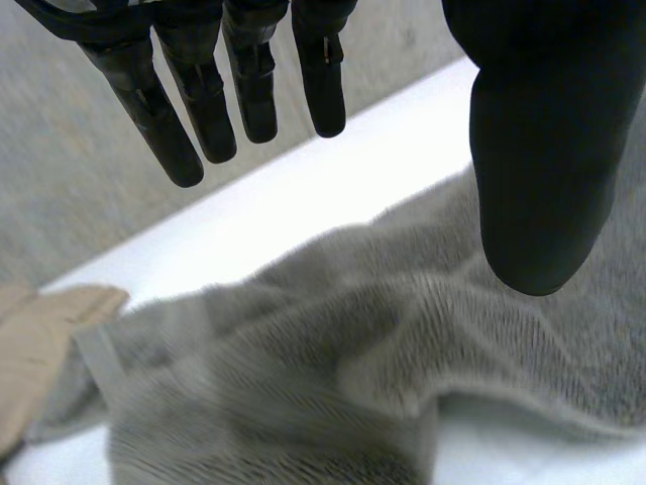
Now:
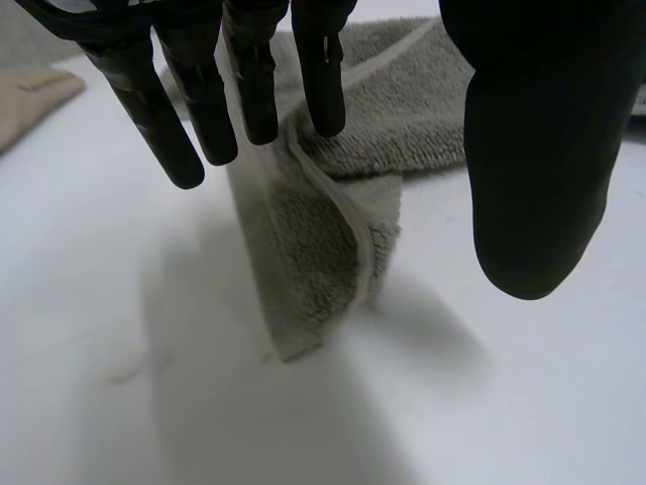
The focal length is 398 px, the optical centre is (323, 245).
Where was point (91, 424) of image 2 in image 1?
out of view
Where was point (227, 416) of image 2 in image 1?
out of view
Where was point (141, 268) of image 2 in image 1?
out of view
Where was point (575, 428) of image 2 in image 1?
out of view
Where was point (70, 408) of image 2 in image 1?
out of view
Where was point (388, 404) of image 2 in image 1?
out of view
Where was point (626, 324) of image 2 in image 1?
out of view
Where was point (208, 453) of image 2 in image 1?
out of view
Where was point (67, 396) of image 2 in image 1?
out of view
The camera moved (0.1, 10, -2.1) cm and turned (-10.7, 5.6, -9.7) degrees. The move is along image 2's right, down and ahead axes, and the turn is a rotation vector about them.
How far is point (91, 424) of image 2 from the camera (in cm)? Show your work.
Match in image 1: out of view, so can't triangulate
Estimated depth ~ 14.0 cm
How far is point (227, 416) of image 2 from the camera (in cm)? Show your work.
Match in image 1: out of view, so can't triangulate
Estimated depth ~ 13.5 cm
